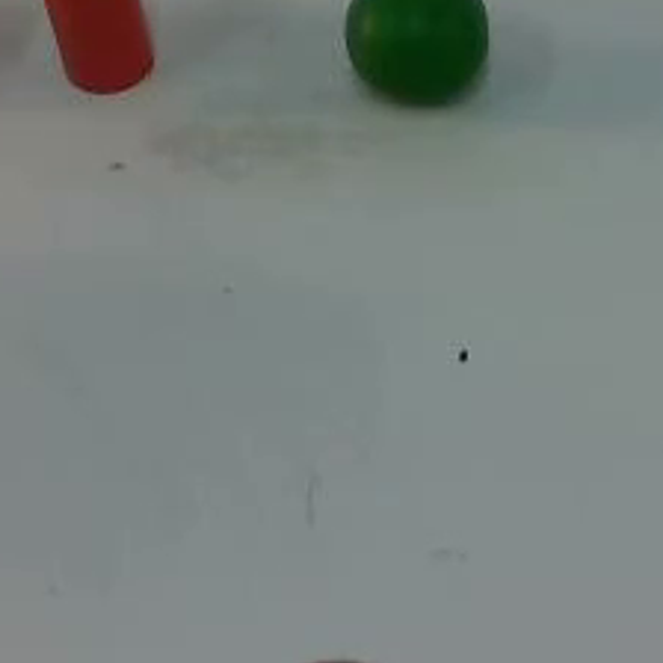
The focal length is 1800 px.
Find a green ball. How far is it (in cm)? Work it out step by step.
Pixel: (415, 22)
Edge pixels: (347, 32), (486, 32)
Size in pixels = 486 - 347 = 139 px
True size ~ 4.2 cm
Depth = focal length * true size / size in pixels = 1800 * 4.2 / 139 = 54.4 cm
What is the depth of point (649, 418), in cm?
48.3
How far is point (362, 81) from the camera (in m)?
0.574
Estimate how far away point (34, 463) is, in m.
0.483
